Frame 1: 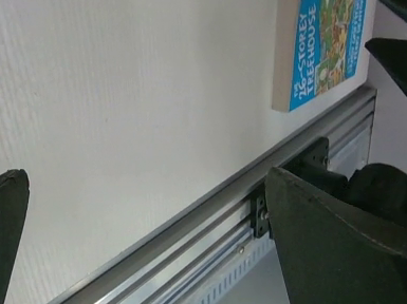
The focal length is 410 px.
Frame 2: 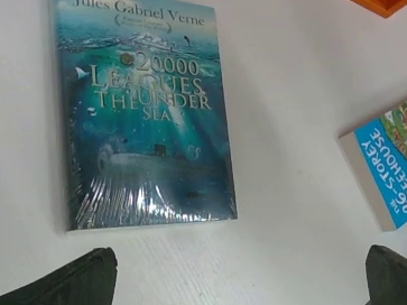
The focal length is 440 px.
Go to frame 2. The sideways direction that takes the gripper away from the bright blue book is right.
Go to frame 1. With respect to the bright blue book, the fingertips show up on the left side of the frame.
